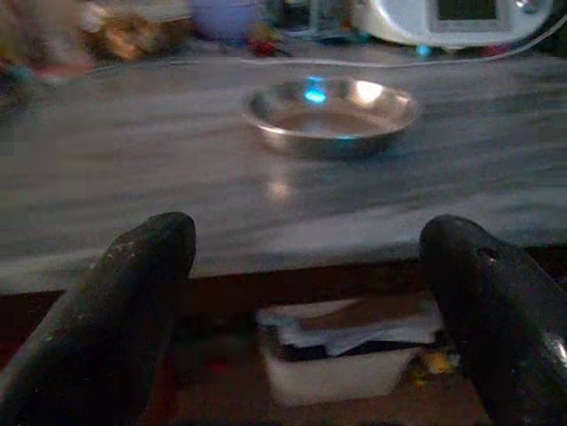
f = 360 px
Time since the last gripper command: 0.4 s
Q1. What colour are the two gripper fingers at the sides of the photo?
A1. Black

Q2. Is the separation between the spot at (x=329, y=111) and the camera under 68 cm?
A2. yes

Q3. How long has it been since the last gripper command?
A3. It has been 0.4 seconds since the last gripper command.

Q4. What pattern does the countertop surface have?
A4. It has streaky, marble-like bands of lighter and darker tones.

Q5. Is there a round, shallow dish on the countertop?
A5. Yes, there is.

